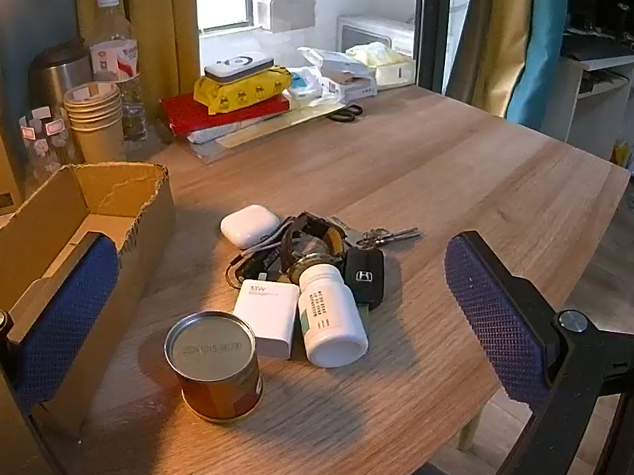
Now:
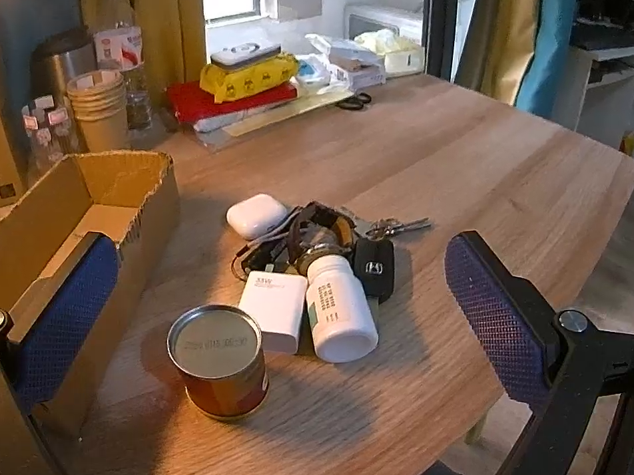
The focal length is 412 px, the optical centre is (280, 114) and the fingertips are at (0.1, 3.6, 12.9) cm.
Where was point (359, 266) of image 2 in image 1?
[350, 275]
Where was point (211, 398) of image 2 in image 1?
[208, 400]
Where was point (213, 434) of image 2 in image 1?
[210, 435]
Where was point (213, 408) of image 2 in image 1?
[209, 411]
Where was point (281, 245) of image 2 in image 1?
[274, 255]
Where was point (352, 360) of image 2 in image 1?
[343, 365]
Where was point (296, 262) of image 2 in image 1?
[288, 271]
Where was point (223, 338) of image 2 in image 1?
[219, 343]
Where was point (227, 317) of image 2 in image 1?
[222, 323]
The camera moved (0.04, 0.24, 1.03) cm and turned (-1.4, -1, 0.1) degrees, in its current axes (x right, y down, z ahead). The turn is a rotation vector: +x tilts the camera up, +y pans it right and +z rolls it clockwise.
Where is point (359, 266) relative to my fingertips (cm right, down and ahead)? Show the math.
Same point in image 1: (350, 275)
Lens distortion: small
Corrected for the turn = (350, 275) rotated by (1.4, 1, -0.1) degrees = (357, 264)
Disparity in x = 357 - 359 = -2 px, too small to triangulate
Depth ≈ 31.2 cm
Right of the camera ≈ 6.4 cm
Down from the camera ≈ 12.2 cm
From the fingertips = (right, down, depth) - fingertips = (6.4, 12.2, 31.2) - (0.1, 3.6, 12.9) = (6.3, 8.6, 18.3) cm
Between the fingers? no
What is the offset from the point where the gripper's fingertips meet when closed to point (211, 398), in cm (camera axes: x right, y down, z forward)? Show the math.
Same point in image 1: (208, 400)
Lens distortion: too large to triangulate
Depth ≈ 19.4 cm
Right of the camera ≈ -4.0 cm
Down from the camera ≈ 16.4 cm
From the fingertips = (right, down, depth) - fingertips = (-4.0, 16.4, 19.4) - (0.1, 3.6, 12.9) = (-4.1, 12.8, 6.5) cm
Between the fingers? no
